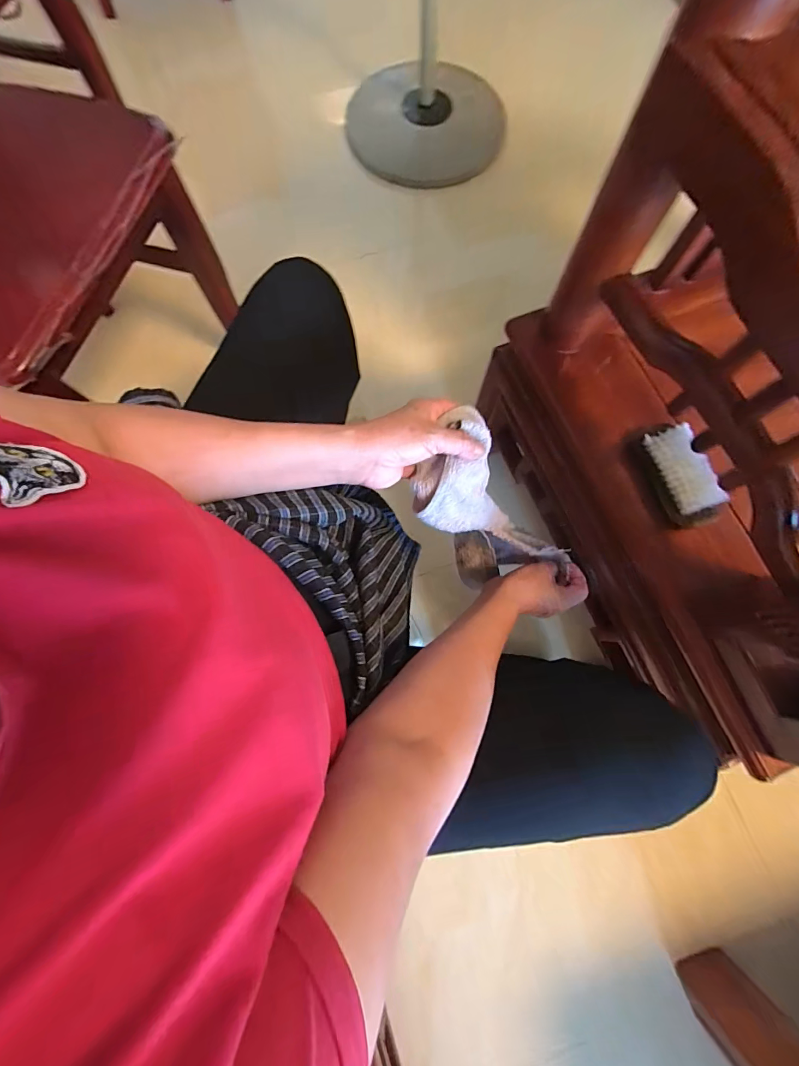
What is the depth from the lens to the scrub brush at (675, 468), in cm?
46.5
